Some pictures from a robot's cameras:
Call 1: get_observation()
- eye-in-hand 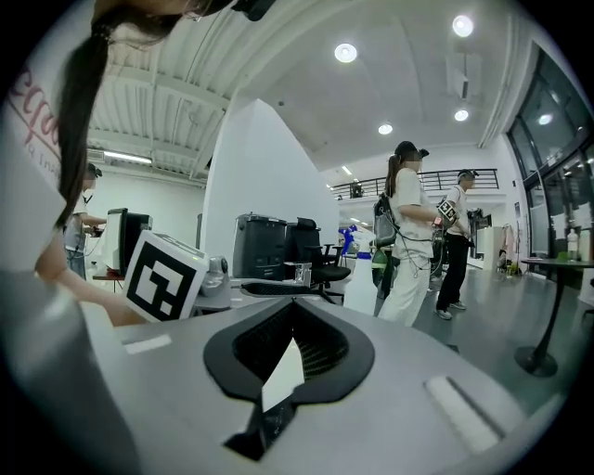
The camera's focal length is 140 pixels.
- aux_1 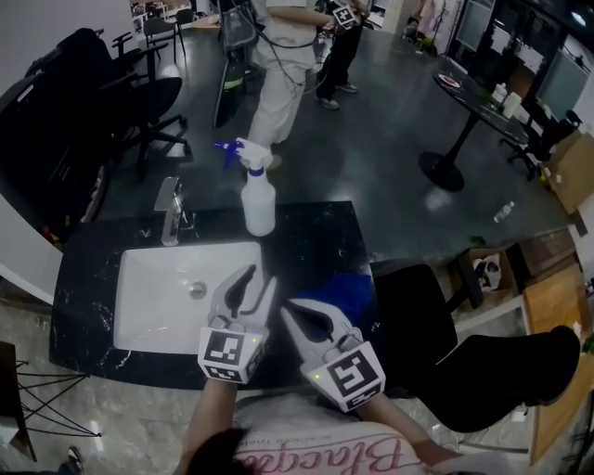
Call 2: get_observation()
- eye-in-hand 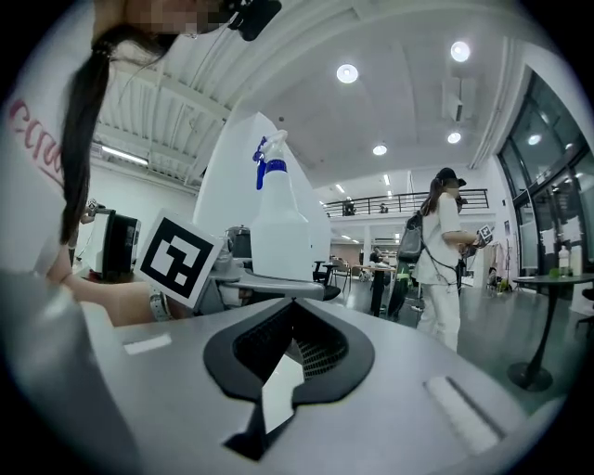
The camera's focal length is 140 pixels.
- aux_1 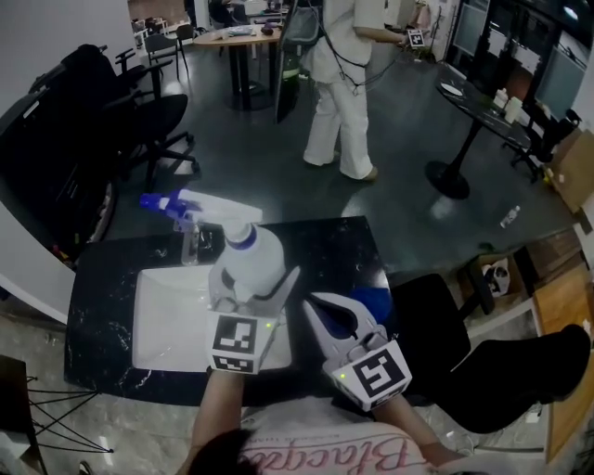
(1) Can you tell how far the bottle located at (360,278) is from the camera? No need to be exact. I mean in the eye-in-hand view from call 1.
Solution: 1 foot
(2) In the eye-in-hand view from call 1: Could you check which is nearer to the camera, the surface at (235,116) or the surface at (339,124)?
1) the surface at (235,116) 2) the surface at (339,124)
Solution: 1
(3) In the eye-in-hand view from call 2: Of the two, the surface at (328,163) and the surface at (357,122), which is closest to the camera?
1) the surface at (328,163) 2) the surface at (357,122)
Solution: 2
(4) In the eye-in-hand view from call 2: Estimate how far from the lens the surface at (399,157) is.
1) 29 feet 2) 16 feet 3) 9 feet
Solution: 2
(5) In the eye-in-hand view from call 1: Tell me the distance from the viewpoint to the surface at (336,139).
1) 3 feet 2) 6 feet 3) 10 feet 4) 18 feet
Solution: 4
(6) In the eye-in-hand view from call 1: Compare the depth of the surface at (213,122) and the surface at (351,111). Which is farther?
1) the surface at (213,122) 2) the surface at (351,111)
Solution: 2
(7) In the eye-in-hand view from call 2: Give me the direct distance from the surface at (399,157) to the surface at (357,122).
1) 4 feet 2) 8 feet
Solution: 2
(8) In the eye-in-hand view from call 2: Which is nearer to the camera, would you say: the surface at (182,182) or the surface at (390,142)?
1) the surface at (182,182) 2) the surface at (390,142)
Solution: 1
